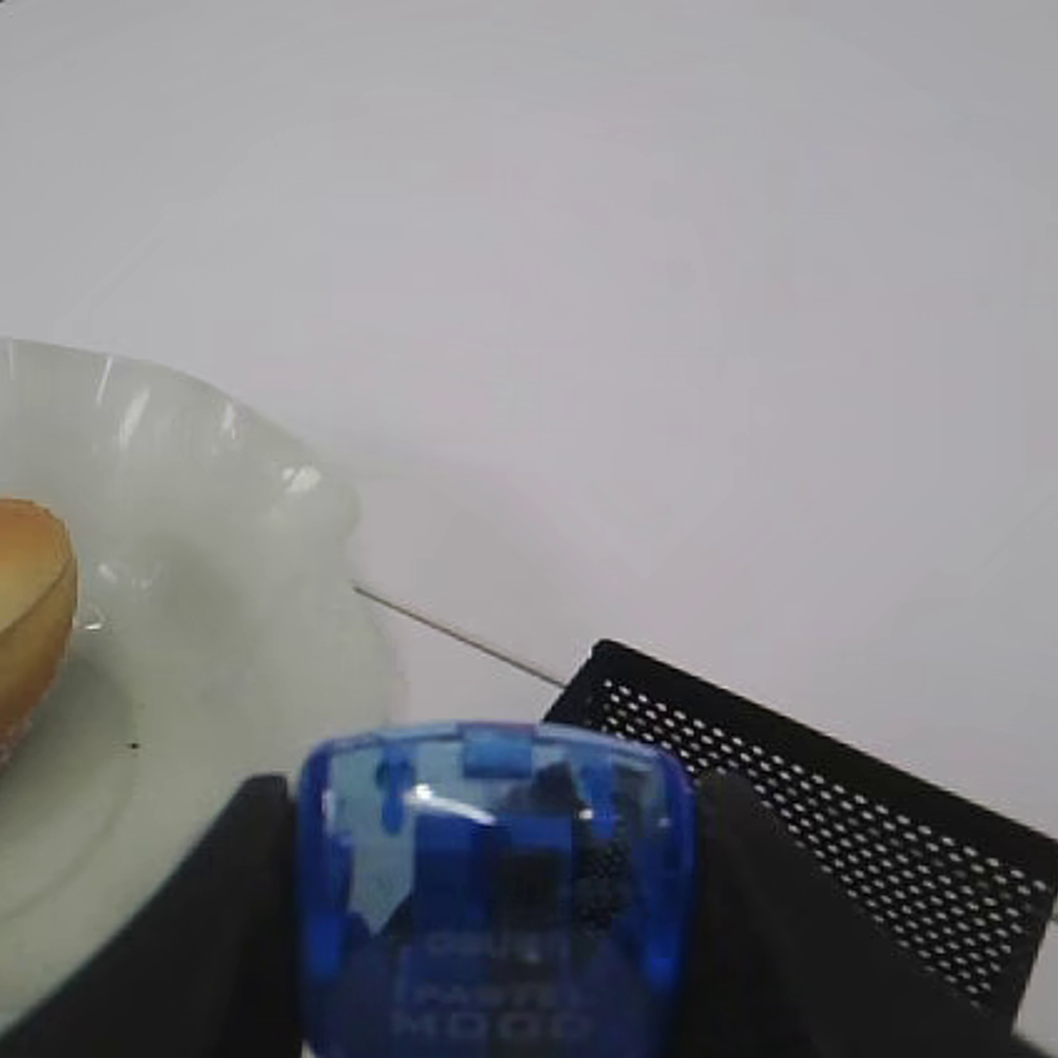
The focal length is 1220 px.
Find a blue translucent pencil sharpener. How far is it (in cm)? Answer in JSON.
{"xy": [495, 872], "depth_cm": 10.2}
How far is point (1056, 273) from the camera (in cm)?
46.4
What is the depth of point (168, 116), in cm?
57.7
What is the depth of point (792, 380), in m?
0.419
